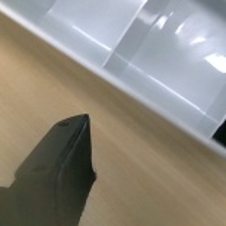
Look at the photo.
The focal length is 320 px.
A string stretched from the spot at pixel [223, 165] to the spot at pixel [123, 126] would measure 7.0 centimeters.
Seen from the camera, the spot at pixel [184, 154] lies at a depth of 20.2 centimeters.
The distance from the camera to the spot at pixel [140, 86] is 20.1 centimeters.
